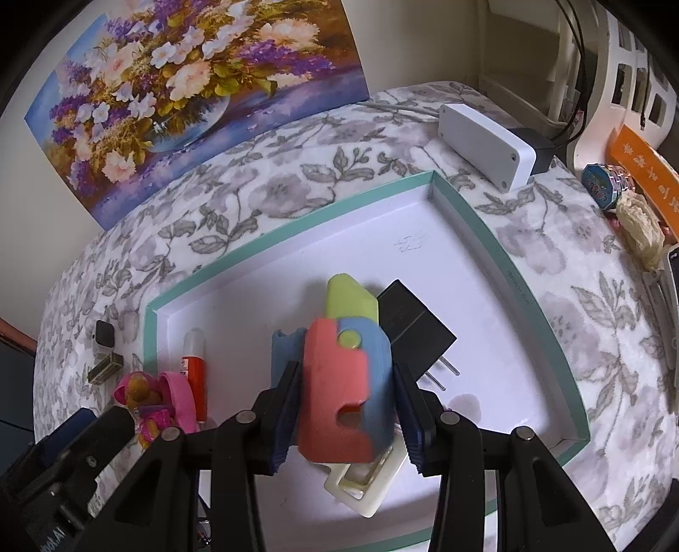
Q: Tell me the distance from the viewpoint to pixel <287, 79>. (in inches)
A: 10.6 inches
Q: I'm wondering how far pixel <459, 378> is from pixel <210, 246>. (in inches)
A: 10.3 inches
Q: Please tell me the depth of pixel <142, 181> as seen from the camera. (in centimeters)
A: 33.2 centimeters
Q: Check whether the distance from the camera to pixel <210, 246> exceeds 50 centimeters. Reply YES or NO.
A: NO
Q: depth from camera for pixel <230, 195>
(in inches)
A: 11.0 inches
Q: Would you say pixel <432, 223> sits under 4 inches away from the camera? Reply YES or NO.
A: NO
